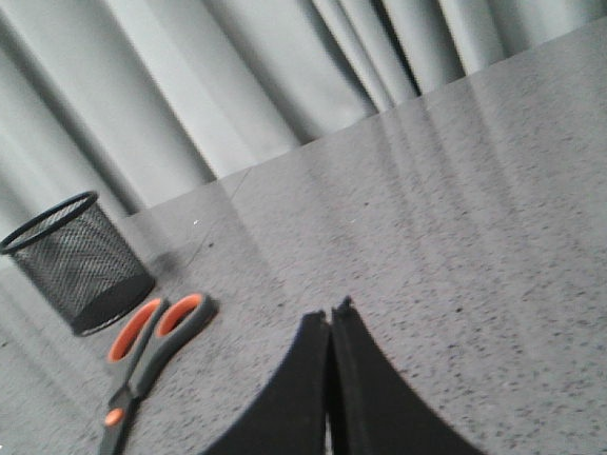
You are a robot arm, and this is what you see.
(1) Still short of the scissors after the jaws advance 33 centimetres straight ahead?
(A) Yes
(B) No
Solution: (B)
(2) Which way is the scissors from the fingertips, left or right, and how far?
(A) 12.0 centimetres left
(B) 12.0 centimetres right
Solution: (A)
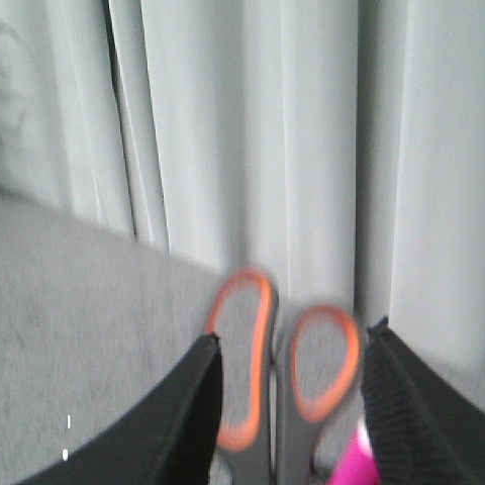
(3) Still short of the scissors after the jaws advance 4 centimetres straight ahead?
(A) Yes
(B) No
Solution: (A)
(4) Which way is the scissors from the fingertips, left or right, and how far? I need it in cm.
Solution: 0.2 centimetres right.
